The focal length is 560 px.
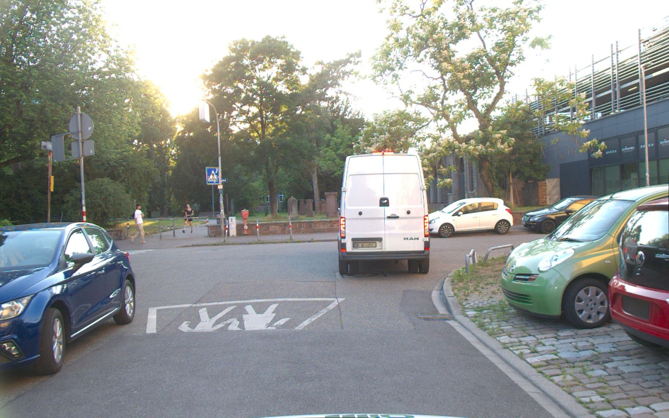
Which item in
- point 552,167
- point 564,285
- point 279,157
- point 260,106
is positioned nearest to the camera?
point 564,285

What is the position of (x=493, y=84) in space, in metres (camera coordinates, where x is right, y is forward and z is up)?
(8.20, 30.02, 6.18)

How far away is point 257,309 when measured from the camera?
8852 millimetres

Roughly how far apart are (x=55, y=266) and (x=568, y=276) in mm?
5704

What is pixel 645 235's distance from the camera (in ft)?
17.3

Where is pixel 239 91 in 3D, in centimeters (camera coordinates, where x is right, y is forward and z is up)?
(-774, 4340, 842)

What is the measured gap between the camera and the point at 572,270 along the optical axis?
6.67 m

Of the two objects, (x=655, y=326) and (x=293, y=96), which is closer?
(x=655, y=326)

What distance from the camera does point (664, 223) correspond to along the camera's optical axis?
5240mm

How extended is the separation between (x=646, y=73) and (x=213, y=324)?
35.0 meters

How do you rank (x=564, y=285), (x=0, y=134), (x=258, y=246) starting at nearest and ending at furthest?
(x=564, y=285)
(x=258, y=246)
(x=0, y=134)

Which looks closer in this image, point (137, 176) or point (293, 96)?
point (137, 176)

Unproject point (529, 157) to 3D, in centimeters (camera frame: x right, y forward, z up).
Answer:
(1227, 3650, 296)

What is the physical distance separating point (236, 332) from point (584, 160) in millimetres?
35104

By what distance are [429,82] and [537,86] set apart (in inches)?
266

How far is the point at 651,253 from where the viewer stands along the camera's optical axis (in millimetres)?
5019

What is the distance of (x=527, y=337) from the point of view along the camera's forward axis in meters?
6.63

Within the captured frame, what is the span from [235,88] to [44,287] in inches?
1553

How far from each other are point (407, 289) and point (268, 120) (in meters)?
38.5

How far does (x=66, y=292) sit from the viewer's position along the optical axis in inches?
225

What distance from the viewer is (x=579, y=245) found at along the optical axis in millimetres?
7154

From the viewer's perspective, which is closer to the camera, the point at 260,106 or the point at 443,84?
the point at 443,84

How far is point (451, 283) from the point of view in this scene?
35.2 feet
